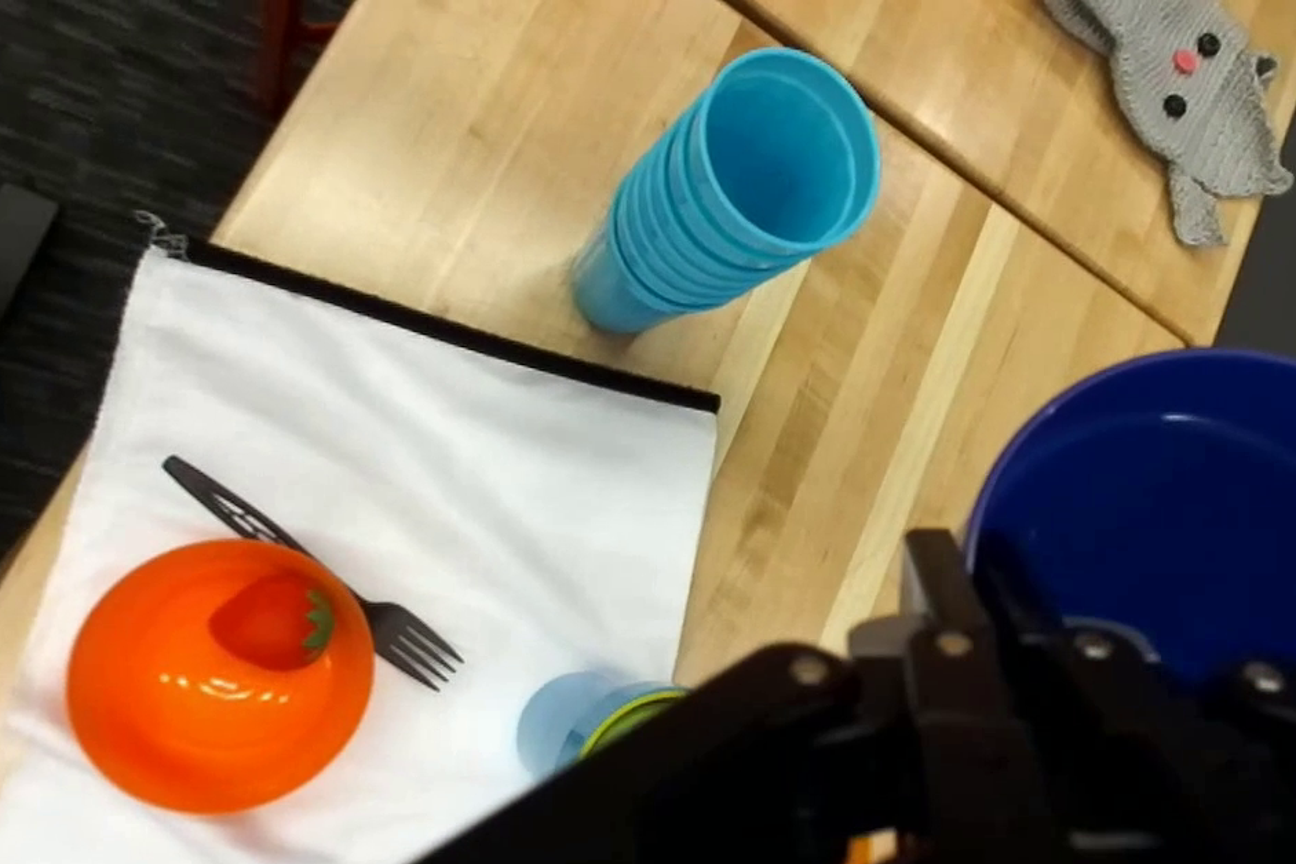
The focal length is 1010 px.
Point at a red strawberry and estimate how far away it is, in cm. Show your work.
Location: (274, 618)
Edges: (242, 658), (314, 586)
Span in pixels = sqrt((314 - 242)^2 + (658 - 586)^2) = 102 px
True span: about 4.4 cm
Depth = focal length * true span / span in pixels = 1010 * 4.4 / 102 = 43.6 cm
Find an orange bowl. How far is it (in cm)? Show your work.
Location: (208, 732)
Edges: (220, 542), (220, 813)
Span in pixels = 813 - 542 = 271 px
True span: about 12.1 cm
Depth = focal length * true span / span in pixels = 1010 * 12.1 / 271 = 45.1 cm
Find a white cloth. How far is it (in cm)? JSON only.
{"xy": [484, 484], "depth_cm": 53.5}
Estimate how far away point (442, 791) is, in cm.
51.8
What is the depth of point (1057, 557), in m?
0.21
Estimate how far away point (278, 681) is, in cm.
48.0
